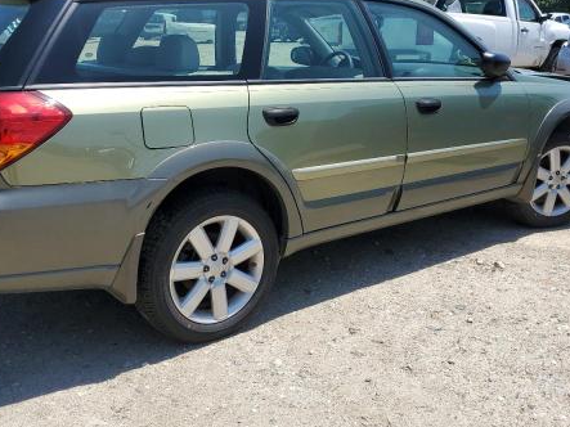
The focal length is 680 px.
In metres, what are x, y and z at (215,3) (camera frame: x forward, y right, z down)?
(3.29, -0.34, -1.03)

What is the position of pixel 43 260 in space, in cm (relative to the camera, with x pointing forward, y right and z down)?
(276, -100, 19)

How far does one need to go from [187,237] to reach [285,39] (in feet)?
3.83

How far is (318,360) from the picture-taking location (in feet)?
10.5

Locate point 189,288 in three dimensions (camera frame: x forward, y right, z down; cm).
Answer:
(325, -46, 36)

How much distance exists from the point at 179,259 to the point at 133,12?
1151 millimetres

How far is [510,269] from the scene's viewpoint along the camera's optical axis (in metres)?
4.30

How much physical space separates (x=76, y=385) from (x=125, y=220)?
0.76m

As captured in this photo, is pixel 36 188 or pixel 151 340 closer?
pixel 36 188

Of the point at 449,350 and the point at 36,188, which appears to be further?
the point at 449,350

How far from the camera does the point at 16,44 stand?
2756mm

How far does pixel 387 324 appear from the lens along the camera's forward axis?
11.6ft

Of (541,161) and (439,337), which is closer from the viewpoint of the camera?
(439,337)

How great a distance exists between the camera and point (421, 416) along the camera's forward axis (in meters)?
2.77

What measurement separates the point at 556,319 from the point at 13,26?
301cm

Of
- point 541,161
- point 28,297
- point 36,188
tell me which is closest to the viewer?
point 36,188

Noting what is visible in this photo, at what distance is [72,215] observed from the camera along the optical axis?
2740 millimetres

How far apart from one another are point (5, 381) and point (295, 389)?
127cm

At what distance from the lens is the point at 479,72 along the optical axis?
14.5 feet

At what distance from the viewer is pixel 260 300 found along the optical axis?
3475mm

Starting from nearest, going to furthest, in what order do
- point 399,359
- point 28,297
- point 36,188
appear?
1. point 36,188
2. point 399,359
3. point 28,297

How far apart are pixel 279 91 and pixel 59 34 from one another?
1.09 meters

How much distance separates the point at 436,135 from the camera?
13.3ft
